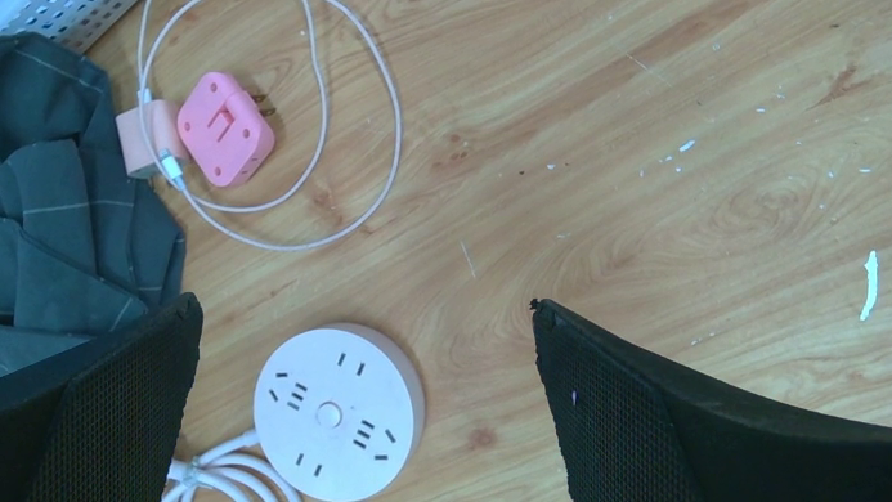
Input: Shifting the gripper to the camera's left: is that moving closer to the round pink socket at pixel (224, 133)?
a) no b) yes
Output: b
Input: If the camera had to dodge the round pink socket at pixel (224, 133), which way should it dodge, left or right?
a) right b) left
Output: a
